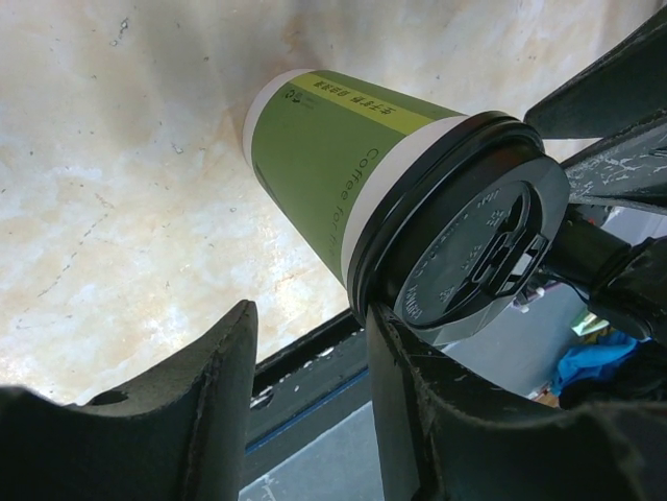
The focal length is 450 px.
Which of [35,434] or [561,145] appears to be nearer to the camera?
[35,434]

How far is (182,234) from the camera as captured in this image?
8.75 inches

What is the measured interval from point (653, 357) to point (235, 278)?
32.30 inches

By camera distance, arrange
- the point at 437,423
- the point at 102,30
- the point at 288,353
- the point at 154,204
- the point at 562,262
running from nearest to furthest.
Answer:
1. the point at 437,423
2. the point at 102,30
3. the point at 154,204
4. the point at 288,353
5. the point at 562,262

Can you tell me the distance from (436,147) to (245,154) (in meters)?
0.11

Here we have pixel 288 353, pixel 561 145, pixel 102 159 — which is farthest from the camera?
pixel 561 145

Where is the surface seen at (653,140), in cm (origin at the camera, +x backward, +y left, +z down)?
(-14.5, -10.0, -3.5)

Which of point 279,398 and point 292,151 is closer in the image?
point 292,151

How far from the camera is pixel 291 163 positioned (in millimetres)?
174

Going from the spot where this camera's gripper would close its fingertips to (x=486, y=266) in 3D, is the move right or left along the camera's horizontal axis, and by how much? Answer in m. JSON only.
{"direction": "right", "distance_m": 0.061}

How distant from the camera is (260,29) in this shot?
0.618 ft

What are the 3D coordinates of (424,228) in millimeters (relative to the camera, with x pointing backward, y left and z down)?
(-129, -25, -6)

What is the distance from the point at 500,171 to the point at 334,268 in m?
0.06

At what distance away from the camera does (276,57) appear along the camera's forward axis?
200mm

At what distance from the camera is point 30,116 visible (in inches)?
6.13

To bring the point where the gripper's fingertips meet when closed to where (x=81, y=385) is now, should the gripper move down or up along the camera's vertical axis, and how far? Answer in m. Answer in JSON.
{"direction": "down", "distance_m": 0.055}

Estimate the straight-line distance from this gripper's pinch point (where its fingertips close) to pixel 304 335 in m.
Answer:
0.20

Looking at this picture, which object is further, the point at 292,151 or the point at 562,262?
the point at 562,262

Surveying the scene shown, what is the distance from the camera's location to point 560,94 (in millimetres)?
177

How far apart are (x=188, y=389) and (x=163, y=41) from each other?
146mm

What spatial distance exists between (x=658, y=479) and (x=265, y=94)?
0.646ft

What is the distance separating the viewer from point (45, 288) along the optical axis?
0.20 m

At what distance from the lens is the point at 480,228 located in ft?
0.46

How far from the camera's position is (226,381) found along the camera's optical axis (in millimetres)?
91

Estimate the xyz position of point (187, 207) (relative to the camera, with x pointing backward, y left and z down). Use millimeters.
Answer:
(-215, 72, -21)

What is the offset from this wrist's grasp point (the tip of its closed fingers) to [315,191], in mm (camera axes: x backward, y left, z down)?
(-11, -1, -40)

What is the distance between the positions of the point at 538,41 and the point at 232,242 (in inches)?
9.41
